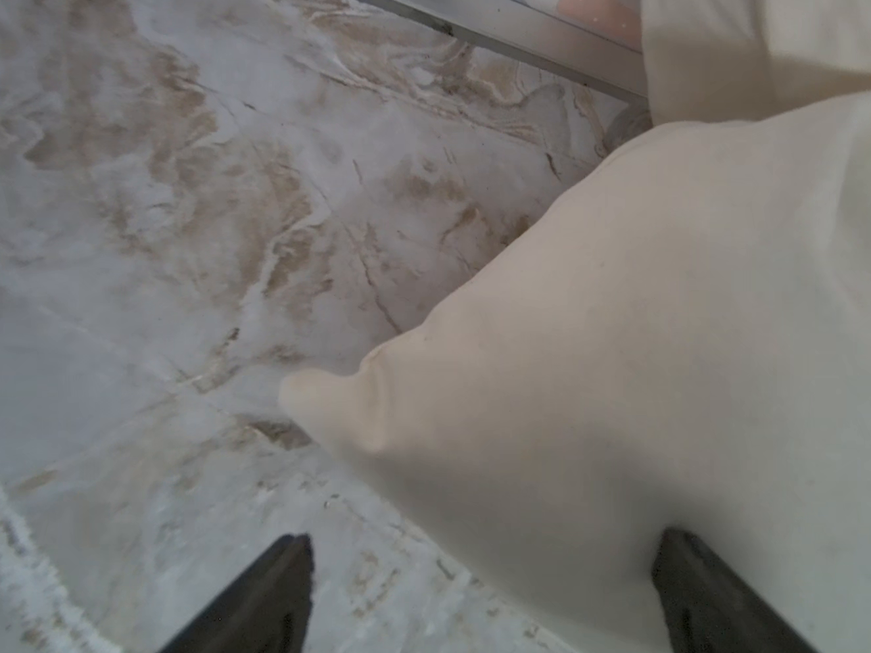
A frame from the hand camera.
in-plane offset from the gripper's centerline to the cream cloth soil bag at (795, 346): Right 6.3 cm, up 3.9 cm
the cream cloth soil bag depth value: 9.3 cm
